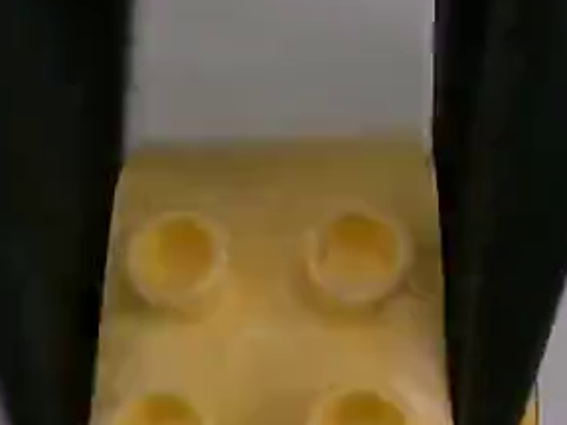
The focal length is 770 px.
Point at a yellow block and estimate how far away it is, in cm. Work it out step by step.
Pixel: (271, 394)
Endpoints: (99, 340), (441, 340)
Size in pixels = 441 - 99 = 342 px
True size ≈ 3.5 cm
Depth = focal length · true size / size in pixels = 770 · 3.5 / 342 = 7.9 cm
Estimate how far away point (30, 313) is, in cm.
6.8
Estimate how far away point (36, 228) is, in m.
0.07
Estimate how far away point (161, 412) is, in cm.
7.6
